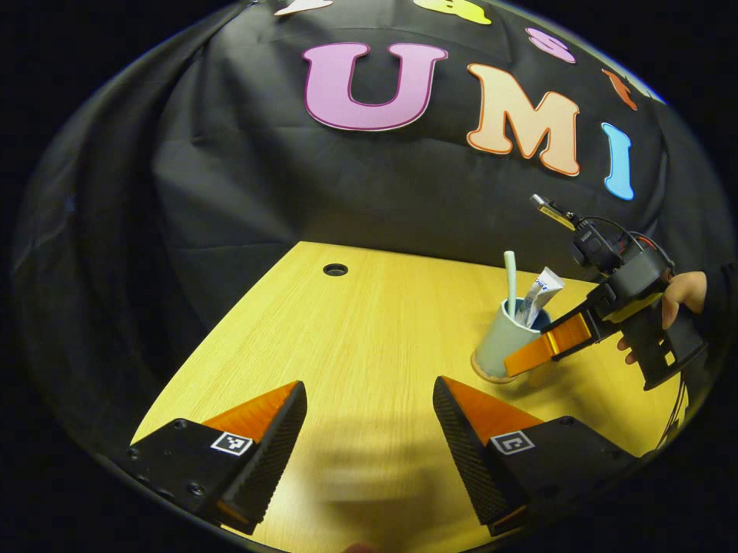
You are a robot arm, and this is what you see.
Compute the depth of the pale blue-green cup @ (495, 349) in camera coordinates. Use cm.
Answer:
28.8 cm
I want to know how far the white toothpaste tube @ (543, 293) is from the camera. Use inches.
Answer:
9.6 in
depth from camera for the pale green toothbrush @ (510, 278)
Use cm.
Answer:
29.7 cm
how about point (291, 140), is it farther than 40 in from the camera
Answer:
Nope
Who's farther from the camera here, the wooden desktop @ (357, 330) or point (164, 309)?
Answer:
Point (164, 309)
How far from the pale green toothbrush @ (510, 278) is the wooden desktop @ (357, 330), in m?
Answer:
0.245 m
